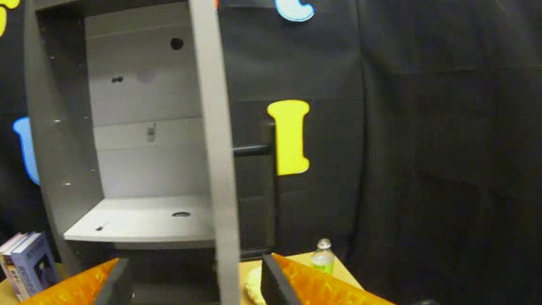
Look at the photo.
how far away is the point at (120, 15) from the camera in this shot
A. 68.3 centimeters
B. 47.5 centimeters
A. 68.3 centimeters
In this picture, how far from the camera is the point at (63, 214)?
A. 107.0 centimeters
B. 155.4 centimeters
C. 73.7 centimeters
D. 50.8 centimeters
D. 50.8 centimeters
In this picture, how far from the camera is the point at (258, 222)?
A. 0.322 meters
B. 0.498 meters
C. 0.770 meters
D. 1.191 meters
D. 1.191 meters
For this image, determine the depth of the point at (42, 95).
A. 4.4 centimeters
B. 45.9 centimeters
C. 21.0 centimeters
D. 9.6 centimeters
B. 45.9 centimeters
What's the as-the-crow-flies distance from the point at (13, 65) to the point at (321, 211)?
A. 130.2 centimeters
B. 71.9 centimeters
A. 130.2 centimeters
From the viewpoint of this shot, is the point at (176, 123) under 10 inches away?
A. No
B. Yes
A. No
